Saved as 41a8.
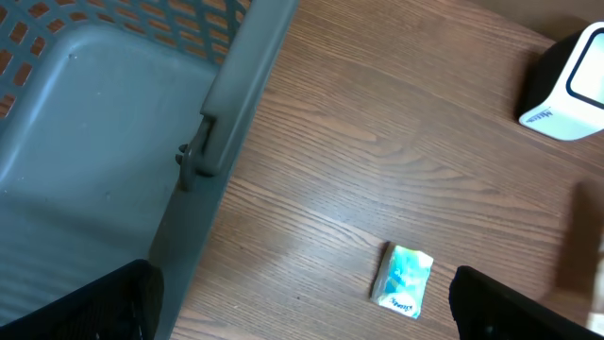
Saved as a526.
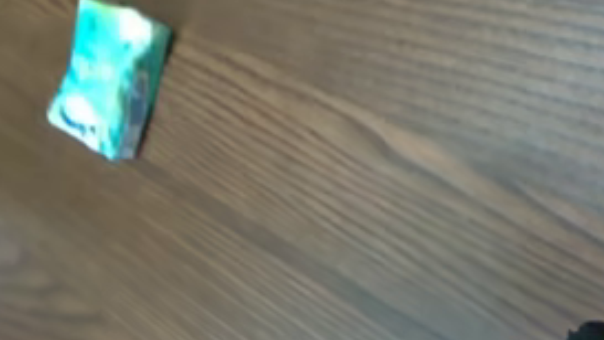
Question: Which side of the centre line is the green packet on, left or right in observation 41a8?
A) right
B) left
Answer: A

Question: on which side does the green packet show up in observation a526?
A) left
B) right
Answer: A

